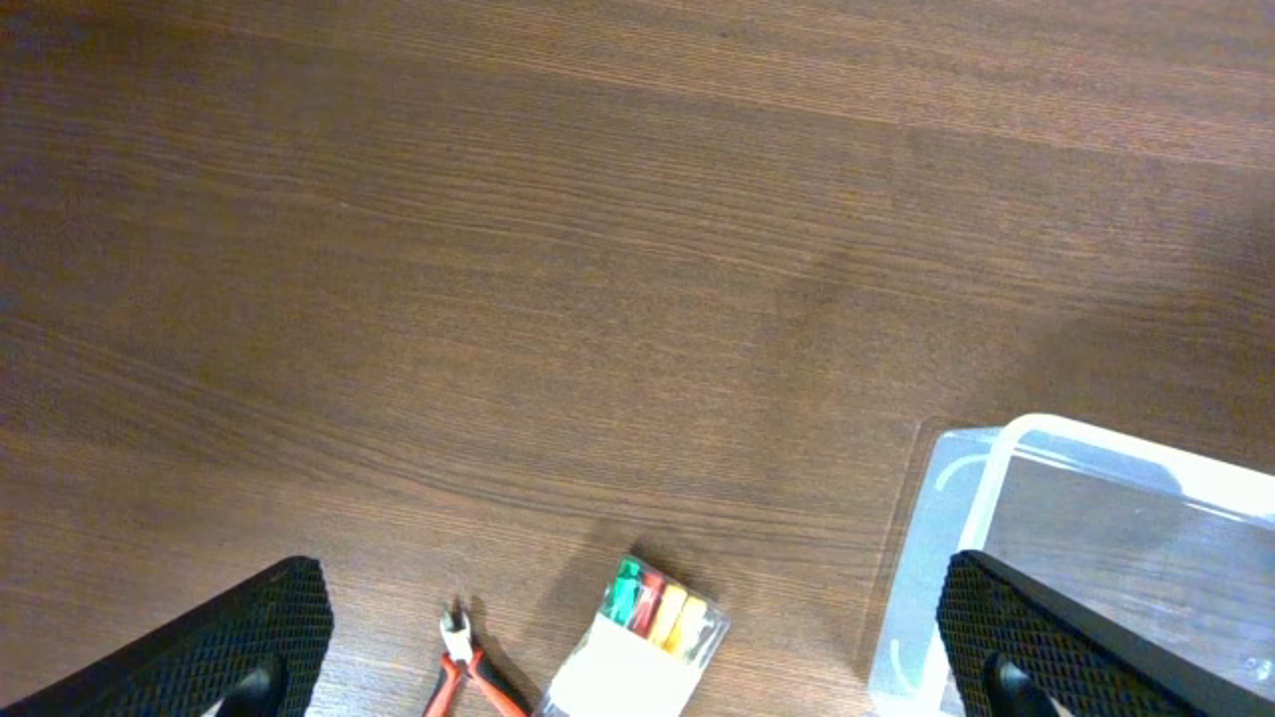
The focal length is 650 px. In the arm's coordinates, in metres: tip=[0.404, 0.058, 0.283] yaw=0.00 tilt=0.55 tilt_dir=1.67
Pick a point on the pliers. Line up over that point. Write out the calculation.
Pliers: at (467, 664)
Going straight down, the gripper lands at: (663, 462)
Offset right in the image ≈ -0.113 m
Offset up in the image ≈ -0.118 m
Image right, in the arm's axes = (cos(yaw), sin(yaw)) = (cos(0.00), sin(0.00)) = (1.000, 0.000)
Image up, in the arm's axes = (-sin(yaw), cos(yaw)) = (0.000, 1.000)
Move = offset right · image right + offset up · image up = -0.113 · (1.000, 0.000) + (-0.118) · (0.000, 1.000) = (-0.113, -0.118) m
New position = tip + move = (0.404, 0.058) + (-0.113, -0.118) = (0.291, -0.060) m
Length of the move = √((-0.113)² + (-0.118)²) = 0.163 m
Lined up already (within 0.02 m)? 0.163 ≥ 0.02, so no
